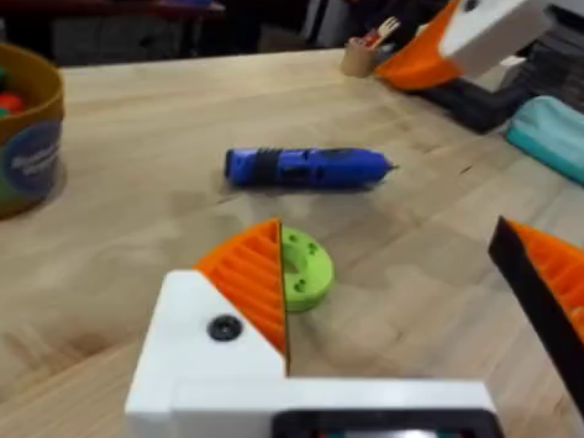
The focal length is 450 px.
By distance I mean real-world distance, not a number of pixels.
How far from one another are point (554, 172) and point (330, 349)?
77.2cm

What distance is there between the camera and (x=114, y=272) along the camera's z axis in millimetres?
358

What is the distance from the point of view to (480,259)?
561 millimetres

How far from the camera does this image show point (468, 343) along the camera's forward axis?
43.1 cm

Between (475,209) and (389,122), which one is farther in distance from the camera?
(389,122)

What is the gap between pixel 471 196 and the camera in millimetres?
702

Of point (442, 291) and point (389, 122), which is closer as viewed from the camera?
point (442, 291)

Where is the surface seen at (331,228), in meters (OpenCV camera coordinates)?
(0.044, 0.011, 0.507)

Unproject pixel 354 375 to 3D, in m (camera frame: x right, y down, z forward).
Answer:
(0.050, 0.124, 0.356)

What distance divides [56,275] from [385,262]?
1.052 feet

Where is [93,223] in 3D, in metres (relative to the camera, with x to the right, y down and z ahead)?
(-0.175, 0.004, 0.393)

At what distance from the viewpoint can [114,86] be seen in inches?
23.93

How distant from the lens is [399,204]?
1.991 feet

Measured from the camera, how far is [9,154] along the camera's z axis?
0.33 metres

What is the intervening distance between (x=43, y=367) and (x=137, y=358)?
0.06m

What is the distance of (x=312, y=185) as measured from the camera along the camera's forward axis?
1.808 ft

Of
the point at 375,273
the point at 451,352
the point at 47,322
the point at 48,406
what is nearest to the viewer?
the point at 48,406

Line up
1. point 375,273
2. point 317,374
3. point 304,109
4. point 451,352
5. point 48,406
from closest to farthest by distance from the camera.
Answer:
point 48,406, point 317,374, point 451,352, point 375,273, point 304,109

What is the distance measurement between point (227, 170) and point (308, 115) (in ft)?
1.01

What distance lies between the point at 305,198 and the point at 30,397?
352 mm

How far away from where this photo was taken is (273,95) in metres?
0.77

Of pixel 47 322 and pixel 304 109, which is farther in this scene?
pixel 304 109

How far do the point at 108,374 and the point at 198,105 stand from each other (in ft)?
1.46
